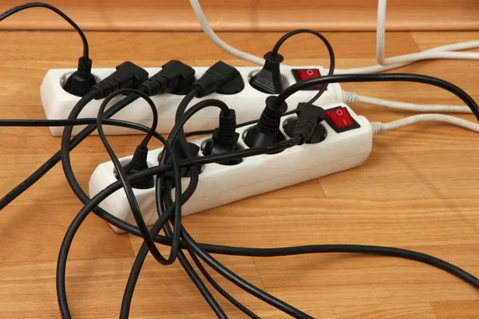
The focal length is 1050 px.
How long is the black electrical plug at pixel [120, 80] in actual size?

6.1 cm

Does the power strip at pixel [170, 102] fit in 10 cm of space side to side?

yep

Do you know how wide the red rocker switch at pixel [341, 120] is?

2.7 cm

Which is of larger size, the power strip at pixel [170, 102] or the red rocker switch at pixel [341, 120]?

the power strip

how far away is the red rocker switch at pixel [341, 120] from the camera in this shot

113.8 cm

